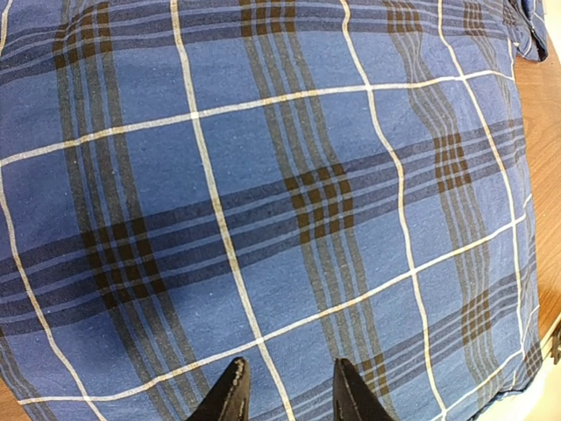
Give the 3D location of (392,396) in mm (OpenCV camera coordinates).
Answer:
(74, 125, 175)

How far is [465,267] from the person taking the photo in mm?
186

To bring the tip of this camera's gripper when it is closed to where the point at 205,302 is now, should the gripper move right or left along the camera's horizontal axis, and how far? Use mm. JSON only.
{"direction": "left", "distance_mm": 42}

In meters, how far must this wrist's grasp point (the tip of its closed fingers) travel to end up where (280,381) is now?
0.071

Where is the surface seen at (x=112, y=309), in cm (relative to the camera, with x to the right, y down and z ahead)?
(-8.4, 4.3, 12.0)

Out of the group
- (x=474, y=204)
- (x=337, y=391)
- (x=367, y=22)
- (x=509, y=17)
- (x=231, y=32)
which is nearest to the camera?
(x=337, y=391)

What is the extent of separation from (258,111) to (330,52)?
63mm

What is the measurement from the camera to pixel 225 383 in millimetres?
74

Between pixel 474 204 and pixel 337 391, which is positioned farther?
pixel 474 204

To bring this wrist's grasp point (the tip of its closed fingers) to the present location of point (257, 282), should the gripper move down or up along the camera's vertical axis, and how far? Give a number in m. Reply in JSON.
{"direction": "up", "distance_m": 0.020}

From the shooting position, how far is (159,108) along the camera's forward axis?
0.430 feet

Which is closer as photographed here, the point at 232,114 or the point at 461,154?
the point at 232,114

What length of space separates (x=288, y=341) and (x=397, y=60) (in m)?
0.195

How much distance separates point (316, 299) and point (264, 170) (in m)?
0.075

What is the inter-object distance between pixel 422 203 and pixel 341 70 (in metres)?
0.099

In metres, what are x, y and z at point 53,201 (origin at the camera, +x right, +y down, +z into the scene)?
(-0.110, -0.008, 0.108)

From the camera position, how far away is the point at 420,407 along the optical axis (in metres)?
0.175

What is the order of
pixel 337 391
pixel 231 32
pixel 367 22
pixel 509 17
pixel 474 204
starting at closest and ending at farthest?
pixel 337 391 → pixel 231 32 → pixel 367 22 → pixel 474 204 → pixel 509 17

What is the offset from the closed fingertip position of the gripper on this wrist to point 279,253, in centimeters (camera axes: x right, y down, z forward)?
(-0.6, -3.5, 5.8)

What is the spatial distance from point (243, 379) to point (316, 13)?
0.196 m

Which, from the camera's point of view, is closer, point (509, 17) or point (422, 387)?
point (422, 387)

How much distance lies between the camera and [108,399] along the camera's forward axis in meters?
0.115

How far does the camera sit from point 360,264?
0.166 m

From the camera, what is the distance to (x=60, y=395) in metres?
0.107

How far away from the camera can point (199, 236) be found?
0.454 ft

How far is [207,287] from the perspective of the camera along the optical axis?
0.140m

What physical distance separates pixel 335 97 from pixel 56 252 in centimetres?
17.0
